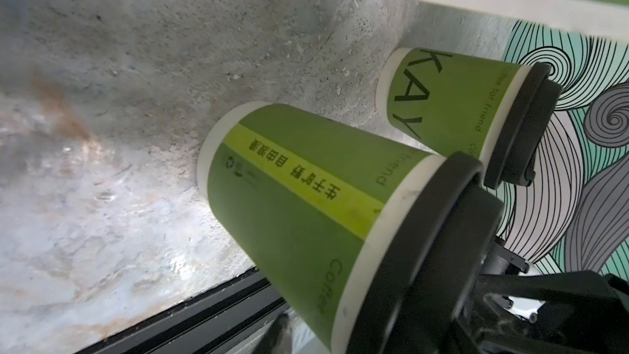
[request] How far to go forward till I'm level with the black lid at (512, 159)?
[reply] 12 centimetres.
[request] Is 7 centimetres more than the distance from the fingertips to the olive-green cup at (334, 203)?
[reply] Yes.
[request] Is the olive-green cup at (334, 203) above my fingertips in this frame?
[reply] Yes.
